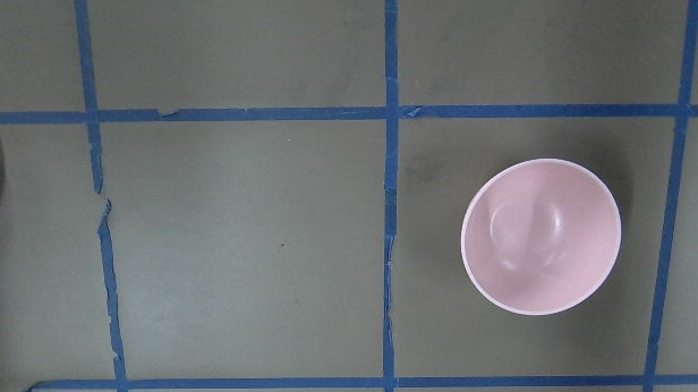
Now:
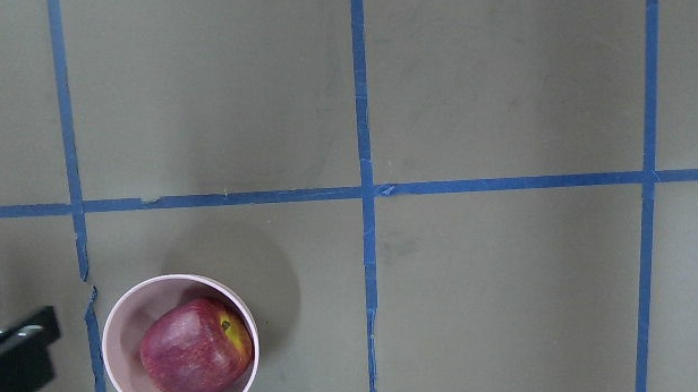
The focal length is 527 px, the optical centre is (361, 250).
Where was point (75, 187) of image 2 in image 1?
[90, 95]
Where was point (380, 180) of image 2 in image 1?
[406, 101]
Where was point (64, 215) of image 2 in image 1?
[78, 124]
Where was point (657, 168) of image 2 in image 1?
[692, 101]
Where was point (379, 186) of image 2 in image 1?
[404, 107]
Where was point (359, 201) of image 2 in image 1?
[383, 122]
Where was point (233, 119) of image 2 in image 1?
[257, 29]
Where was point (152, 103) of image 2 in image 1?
[172, 8]
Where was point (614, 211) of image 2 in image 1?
[644, 145]
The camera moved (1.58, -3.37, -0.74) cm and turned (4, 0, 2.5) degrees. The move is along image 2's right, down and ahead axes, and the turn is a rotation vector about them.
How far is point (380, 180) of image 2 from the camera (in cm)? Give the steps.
Match in image 1: (406, 101)
Lens distortion: small
Without the rotation = (406, 101) rotated by (-4, 0, -2.5) degrees = (400, 138)
Parallax in y = 138 − 180 = -42 px
Pixels from centre = 138 − 250 = -112 px
Depth = (focal length × move down − pixels from centre × move ahead) / parallax = (527 × (-3.37) − (-112) × (-0.74)) / (-42) = (-1775.99 − 82.88) / (-42) = -1858.87 / (-42) = 44.3 cm
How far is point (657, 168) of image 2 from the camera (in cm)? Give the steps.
Match in image 1: (692, 101)
Lens distortion: small
Without the rotation = (692, 101) rotated by (-4, 0, -2.5) degrees = (680, 126)
Parallax in y = 126 − 168 = -42 px
Pixels from centre = 126 − 250 = -124 px
Depth = (focal length × move down − pixels from centre × move ahead) / parallax = (527 × (-3.37) − (-124) × (-0.74)) / (-42) = (-1775.99 − 91.76) / (-42) = -1867.75 / (-42) = 44.5 cm
